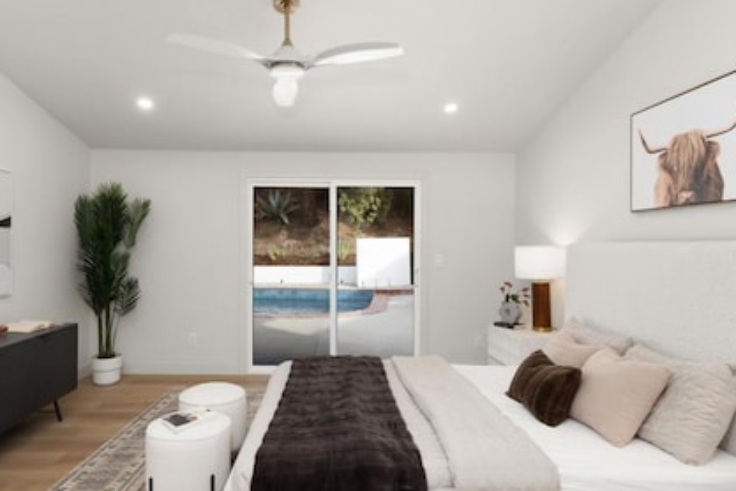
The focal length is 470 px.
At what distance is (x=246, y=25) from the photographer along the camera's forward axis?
3.01 m

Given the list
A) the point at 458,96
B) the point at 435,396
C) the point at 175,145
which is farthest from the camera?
the point at 175,145

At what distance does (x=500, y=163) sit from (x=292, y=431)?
3.95m

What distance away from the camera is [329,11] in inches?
116

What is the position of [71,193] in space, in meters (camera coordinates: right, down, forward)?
(-2.91, -0.51, 4.45)

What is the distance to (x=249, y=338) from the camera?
4960 mm

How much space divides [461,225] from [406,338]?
1.36 metres

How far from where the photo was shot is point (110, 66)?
3.47 meters

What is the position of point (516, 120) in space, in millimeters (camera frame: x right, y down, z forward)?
(1335, -1130, 4463)

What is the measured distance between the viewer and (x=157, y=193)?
4.86 m

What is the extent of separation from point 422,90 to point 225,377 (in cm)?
338

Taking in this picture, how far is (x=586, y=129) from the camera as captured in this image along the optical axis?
12.4ft

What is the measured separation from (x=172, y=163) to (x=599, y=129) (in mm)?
3967

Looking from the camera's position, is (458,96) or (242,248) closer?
(458,96)

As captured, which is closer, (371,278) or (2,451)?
(2,451)

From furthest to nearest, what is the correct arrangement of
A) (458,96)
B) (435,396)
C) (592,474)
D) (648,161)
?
(458,96)
(648,161)
(435,396)
(592,474)

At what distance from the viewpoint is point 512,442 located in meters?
2.00

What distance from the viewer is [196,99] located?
3.97 m

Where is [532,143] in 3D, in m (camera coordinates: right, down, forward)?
(1.58, -0.98, 4.78)

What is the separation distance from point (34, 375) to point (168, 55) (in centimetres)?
243

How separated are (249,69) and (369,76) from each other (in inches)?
36.7

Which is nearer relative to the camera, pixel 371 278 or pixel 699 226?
pixel 699 226

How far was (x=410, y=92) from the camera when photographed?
155 inches
